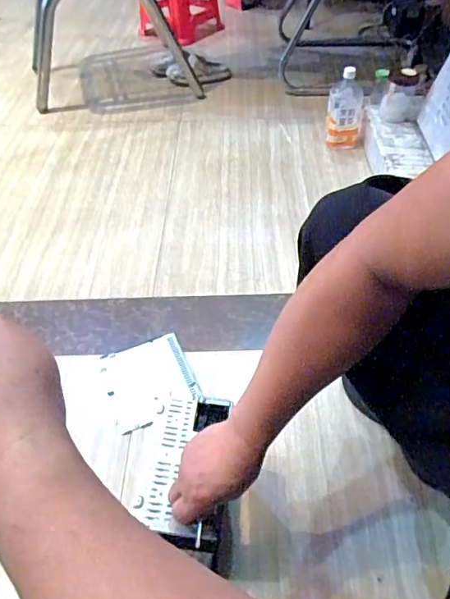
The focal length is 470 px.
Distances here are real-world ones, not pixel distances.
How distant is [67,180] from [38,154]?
0.672 ft

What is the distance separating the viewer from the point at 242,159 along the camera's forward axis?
1407 mm

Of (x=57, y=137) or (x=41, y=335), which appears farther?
(x=57, y=137)

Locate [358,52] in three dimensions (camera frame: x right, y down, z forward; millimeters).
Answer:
(582, -1070, 2006)

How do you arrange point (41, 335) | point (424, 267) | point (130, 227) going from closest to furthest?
point (424, 267) → point (41, 335) → point (130, 227)

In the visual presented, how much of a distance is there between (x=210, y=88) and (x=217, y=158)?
0.492 metres

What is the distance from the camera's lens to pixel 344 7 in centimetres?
233.9

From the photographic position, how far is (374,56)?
6.556 feet

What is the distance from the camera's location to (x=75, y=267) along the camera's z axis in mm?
1140

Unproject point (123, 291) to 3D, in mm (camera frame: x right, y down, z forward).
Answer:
(-226, -18, 1069)

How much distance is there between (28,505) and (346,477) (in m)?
0.669

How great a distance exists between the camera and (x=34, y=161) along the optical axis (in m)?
1.470

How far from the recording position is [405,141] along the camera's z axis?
128.7 centimetres

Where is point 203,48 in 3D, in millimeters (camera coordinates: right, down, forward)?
(-92, -1142, 2143)

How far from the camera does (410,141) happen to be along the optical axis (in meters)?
1.282

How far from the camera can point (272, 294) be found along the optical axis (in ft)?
3.381

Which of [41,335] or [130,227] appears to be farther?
[130,227]

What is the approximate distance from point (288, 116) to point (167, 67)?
54.1cm

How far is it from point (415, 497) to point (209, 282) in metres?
0.603

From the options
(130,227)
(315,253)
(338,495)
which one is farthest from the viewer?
(130,227)

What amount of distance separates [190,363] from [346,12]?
2.163 m

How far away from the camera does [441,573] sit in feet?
2.102

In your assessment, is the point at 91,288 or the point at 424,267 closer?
the point at 424,267
